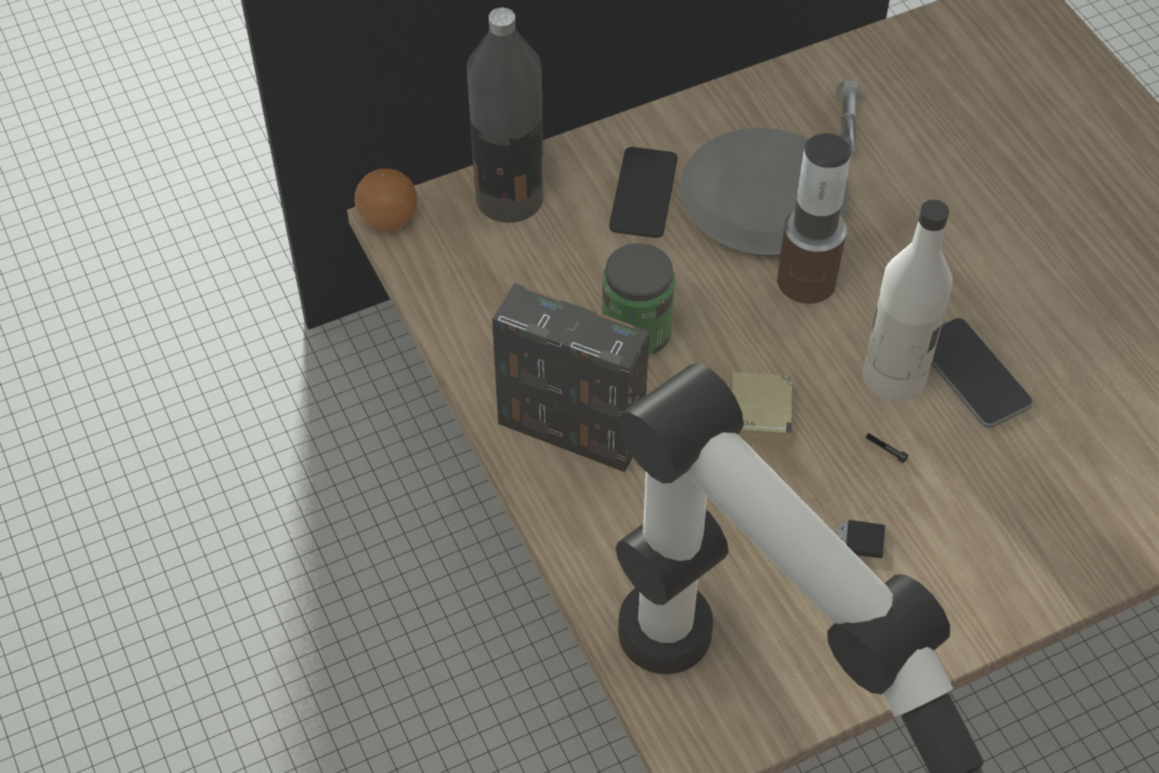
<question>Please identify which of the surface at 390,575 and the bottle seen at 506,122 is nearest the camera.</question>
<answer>the bottle seen at 506,122</answer>
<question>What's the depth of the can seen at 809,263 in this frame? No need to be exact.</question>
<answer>roughly 2.2 m</answer>
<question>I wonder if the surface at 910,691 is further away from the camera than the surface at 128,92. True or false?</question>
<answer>false</answer>
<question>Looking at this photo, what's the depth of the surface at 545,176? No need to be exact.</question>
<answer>roughly 2.4 m</answer>
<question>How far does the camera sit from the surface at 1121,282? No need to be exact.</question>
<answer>roughly 2.3 m</answer>
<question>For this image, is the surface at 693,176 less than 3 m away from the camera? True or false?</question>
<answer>true</answer>
